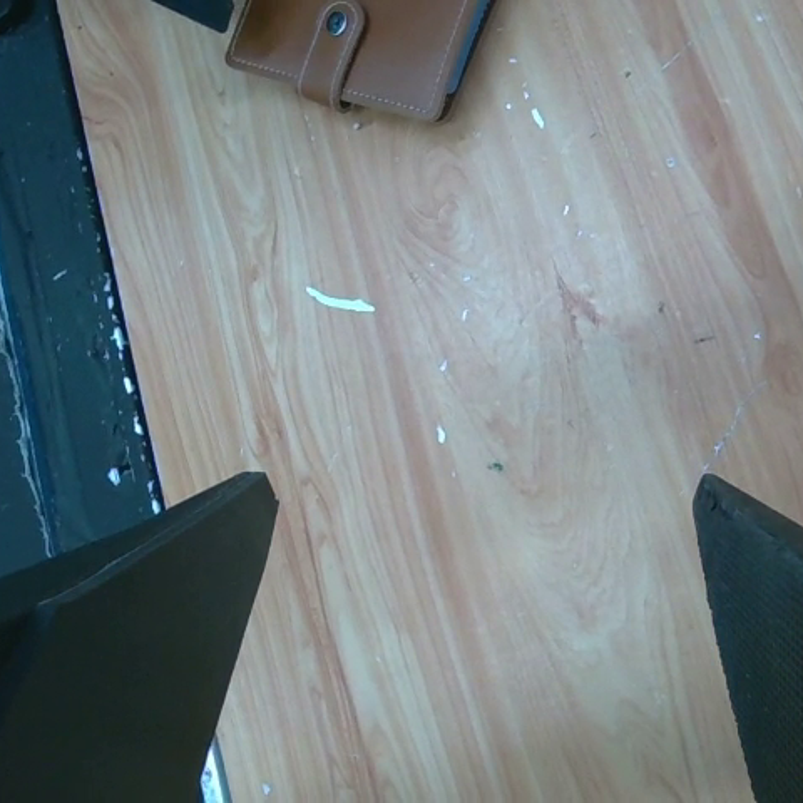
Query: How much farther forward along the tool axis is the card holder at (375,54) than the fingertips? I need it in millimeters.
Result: 198 millimeters more.
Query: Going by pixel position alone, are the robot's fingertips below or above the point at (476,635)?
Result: In the image, the robot's fingertips are above the point at (476,635).
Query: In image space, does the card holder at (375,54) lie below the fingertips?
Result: No.
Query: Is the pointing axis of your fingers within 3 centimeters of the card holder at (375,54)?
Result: no
